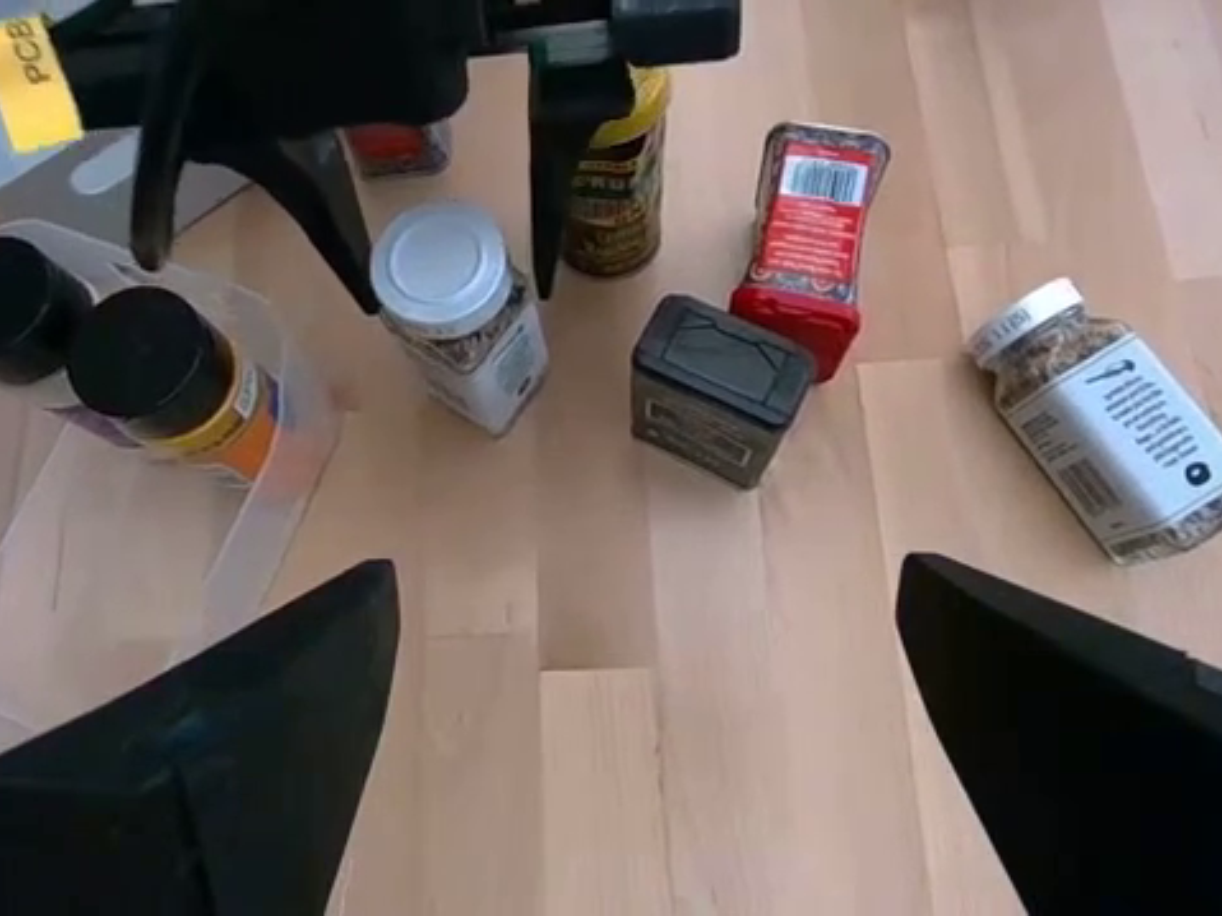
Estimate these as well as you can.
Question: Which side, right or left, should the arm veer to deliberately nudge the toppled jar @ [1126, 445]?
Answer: Right

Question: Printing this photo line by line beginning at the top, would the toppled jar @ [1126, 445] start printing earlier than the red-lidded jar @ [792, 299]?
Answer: No

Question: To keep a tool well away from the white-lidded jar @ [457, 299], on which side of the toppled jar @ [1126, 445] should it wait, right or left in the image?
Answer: Right

